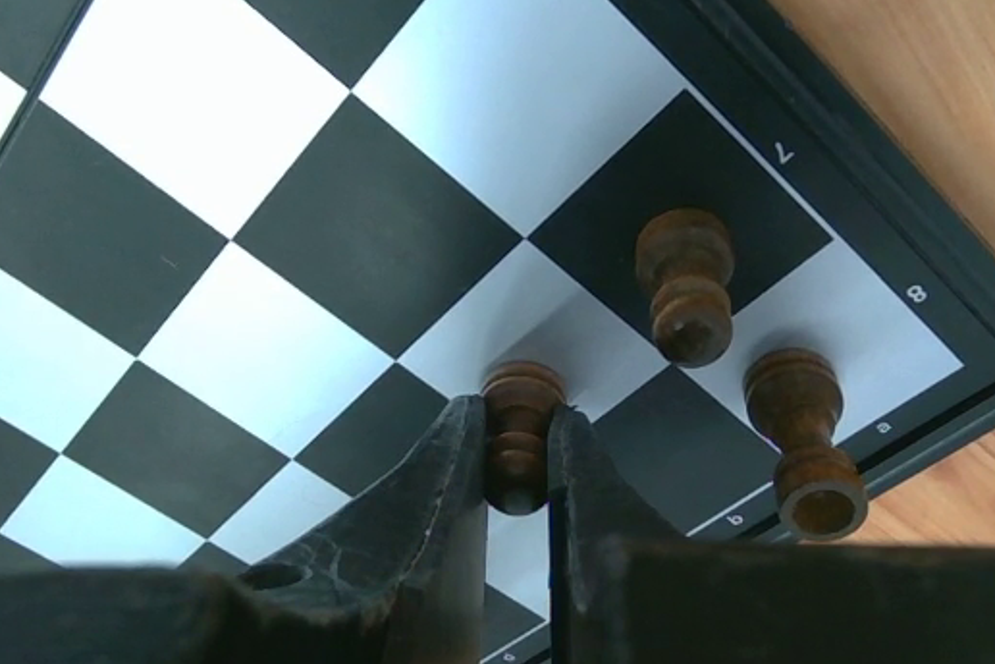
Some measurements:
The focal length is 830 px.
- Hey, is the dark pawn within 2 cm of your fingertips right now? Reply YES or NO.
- YES
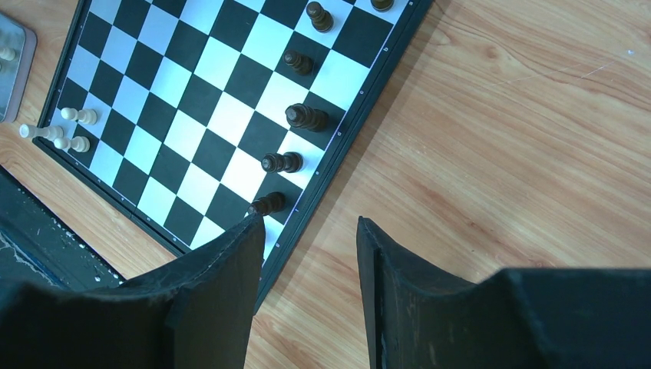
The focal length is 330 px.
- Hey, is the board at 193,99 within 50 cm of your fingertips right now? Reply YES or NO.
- YES
